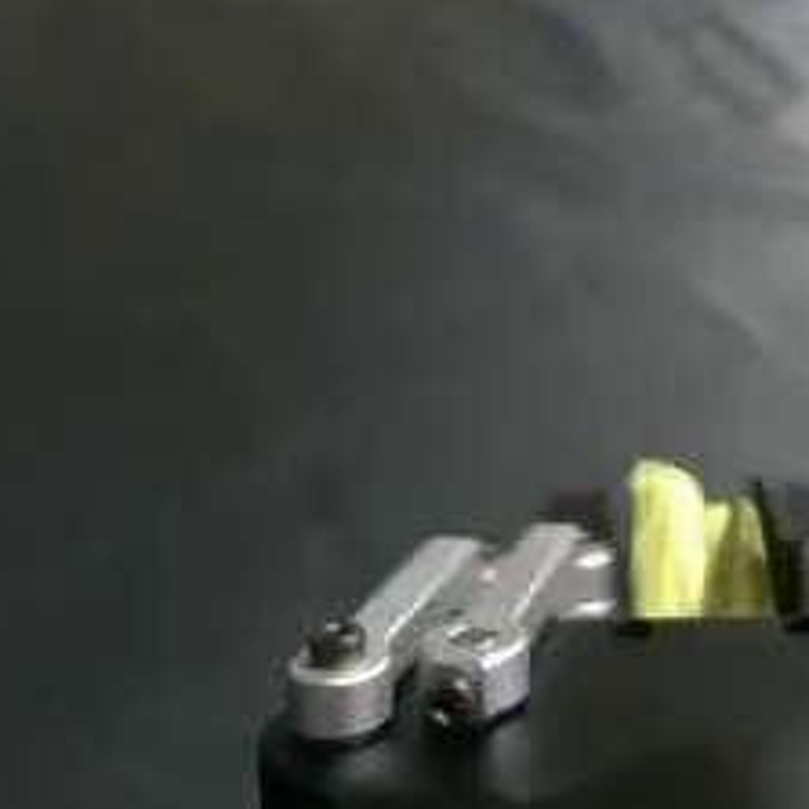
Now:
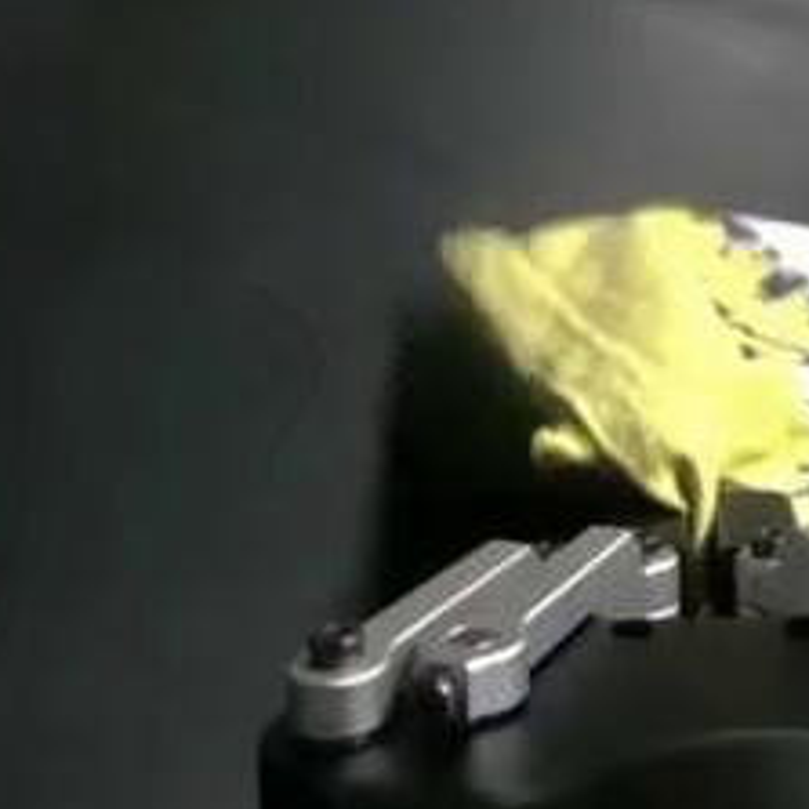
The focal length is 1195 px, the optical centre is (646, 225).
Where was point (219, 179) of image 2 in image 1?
out of view
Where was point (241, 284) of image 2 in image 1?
out of view
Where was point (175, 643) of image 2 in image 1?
out of view
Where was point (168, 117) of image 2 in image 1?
out of view
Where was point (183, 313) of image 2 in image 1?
out of view
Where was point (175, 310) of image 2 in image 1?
out of view
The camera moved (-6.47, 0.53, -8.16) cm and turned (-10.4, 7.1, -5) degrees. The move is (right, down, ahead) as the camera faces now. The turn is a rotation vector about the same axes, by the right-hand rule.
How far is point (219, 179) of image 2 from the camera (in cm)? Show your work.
Match in image 1: out of view, so can't triangulate
Depth ≈ 30.6 cm
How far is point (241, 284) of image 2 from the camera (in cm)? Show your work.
Match in image 1: out of view, so can't triangulate
Depth ≈ 28.3 cm
